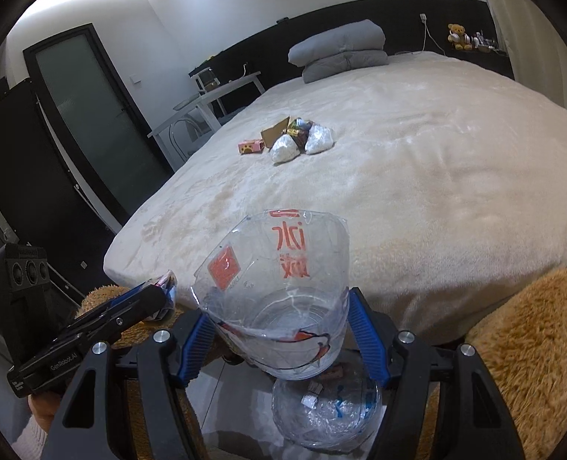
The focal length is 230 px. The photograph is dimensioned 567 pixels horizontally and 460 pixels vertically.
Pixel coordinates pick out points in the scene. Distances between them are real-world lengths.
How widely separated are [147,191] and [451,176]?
1756 mm

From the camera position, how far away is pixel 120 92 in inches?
46.27

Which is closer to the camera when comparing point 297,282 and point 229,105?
point 297,282

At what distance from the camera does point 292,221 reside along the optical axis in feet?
0.398

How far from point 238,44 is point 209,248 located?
2135 mm

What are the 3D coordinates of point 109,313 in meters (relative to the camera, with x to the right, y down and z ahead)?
(-0.115, 0.055, 0.111)

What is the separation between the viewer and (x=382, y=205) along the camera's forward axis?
0.790ft

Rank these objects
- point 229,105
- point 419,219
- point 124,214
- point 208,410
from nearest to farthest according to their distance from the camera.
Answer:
point 419,219
point 208,410
point 124,214
point 229,105

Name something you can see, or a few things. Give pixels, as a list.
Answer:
- clear plastic cup [282,287]

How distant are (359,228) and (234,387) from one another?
2.194ft

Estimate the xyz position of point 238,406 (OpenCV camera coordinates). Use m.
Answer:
(-0.141, 0.549, 0.543)

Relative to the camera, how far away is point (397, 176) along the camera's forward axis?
0.251m

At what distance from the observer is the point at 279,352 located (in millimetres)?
93

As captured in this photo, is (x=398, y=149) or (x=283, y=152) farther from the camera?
(x=283, y=152)

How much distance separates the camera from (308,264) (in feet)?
0.423

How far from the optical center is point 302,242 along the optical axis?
0.125 m

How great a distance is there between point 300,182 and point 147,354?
0.975ft

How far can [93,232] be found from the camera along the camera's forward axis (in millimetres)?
949
